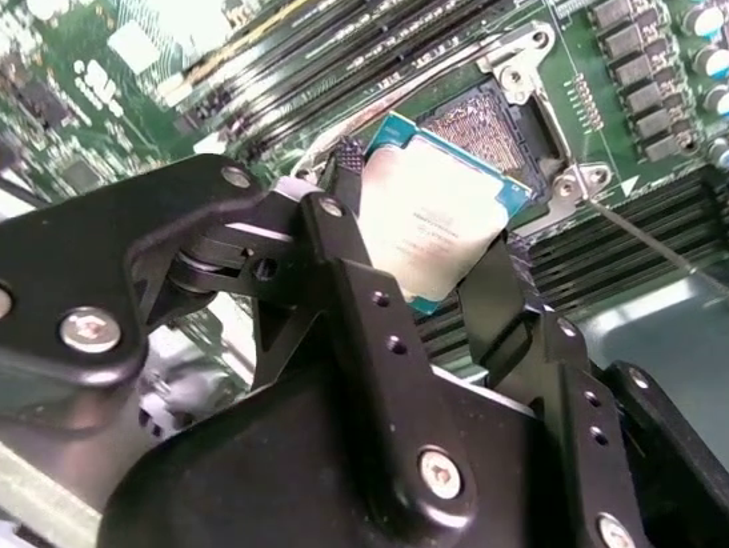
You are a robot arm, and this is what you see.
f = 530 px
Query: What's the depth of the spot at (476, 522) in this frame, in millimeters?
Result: 66 mm.
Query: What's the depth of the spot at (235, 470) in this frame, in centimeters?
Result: 5.9 cm.
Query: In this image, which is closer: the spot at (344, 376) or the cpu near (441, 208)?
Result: The spot at (344, 376).
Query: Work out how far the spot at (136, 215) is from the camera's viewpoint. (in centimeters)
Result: 8.2 cm.
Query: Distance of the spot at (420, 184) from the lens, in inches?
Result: 5.5 in.
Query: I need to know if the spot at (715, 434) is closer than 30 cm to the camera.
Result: Yes.
